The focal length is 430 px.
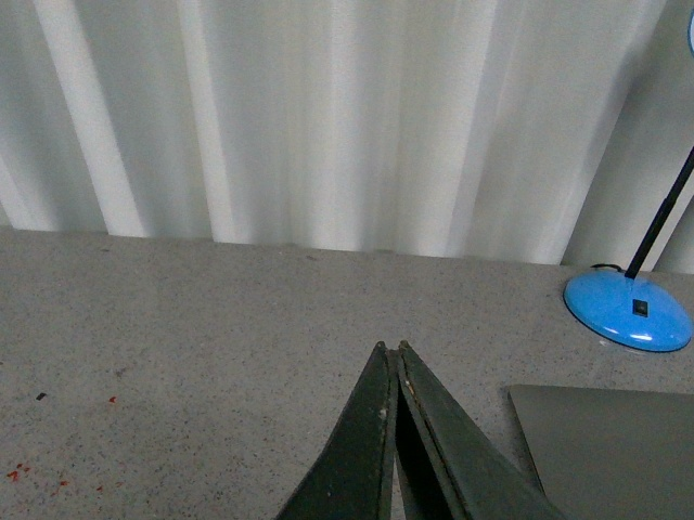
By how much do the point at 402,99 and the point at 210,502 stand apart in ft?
1.48

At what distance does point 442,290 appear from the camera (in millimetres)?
546

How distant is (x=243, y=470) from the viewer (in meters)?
0.33

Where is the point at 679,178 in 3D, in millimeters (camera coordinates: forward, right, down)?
(472, 366, -98)

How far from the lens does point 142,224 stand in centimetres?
60.7

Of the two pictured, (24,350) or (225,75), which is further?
(225,75)

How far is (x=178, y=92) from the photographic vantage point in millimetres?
527

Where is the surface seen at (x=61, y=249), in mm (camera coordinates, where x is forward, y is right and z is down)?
(574, -382, -23)

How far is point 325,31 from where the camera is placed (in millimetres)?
456

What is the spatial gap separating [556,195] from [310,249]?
33.6cm

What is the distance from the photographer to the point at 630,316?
48.5 cm

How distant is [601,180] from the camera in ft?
1.90

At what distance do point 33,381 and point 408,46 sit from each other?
0.50 m

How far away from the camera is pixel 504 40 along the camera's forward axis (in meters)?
0.46

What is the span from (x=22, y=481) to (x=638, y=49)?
690mm

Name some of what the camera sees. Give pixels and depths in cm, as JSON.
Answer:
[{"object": "table", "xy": [196, 325], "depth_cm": 46.4}]

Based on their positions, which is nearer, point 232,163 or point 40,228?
point 232,163

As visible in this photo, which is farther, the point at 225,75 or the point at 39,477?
the point at 225,75
